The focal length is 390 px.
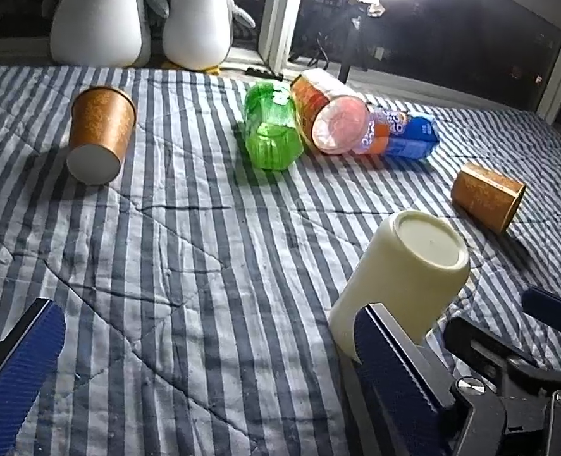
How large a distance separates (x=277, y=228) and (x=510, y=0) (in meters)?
0.94

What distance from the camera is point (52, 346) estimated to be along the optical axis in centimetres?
9.7

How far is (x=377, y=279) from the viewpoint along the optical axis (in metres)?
0.25

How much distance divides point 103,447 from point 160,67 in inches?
25.07

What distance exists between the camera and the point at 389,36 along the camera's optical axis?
0.80 meters

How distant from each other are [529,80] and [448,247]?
1.06 m

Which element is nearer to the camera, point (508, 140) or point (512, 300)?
point (512, 300)

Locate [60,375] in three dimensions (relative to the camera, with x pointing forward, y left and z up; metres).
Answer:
(0.207, 0.135, -0.098)

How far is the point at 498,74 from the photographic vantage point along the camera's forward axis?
0.92 meters

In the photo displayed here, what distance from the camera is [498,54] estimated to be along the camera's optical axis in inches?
34.54

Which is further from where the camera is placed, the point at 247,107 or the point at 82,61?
the point at 82,61

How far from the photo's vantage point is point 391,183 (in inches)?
19.15

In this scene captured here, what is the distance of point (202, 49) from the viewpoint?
24.05 inches

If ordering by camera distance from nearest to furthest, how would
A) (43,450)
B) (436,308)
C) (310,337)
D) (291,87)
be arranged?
1. (43,450)
2. (436,308)
3. (310,337)
4. (291,87)

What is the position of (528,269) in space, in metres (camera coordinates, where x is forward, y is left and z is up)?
(0.420, -0.317, -0.058)

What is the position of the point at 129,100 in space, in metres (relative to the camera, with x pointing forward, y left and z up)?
(0.377, 0.159, 0.136)

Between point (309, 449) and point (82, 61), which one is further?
point (82, 61)

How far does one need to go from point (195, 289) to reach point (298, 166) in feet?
0.74

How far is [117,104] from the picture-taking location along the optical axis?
1.167 feet

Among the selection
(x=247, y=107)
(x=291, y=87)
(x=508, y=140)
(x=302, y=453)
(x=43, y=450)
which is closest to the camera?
(x=43, y=450)

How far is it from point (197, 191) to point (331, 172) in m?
0.17

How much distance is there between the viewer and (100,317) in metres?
0.25

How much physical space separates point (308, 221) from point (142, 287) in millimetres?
180
